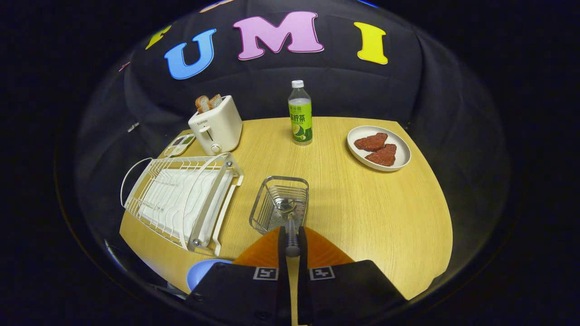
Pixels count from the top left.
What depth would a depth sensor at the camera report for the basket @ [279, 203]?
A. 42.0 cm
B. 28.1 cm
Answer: B
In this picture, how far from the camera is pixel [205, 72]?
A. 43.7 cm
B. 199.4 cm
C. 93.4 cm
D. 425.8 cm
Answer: A
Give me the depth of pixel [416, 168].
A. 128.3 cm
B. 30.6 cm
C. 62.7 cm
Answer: B
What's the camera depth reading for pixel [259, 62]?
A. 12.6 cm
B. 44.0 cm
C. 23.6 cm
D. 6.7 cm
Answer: B
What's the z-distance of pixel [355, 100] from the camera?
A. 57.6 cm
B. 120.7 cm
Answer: A
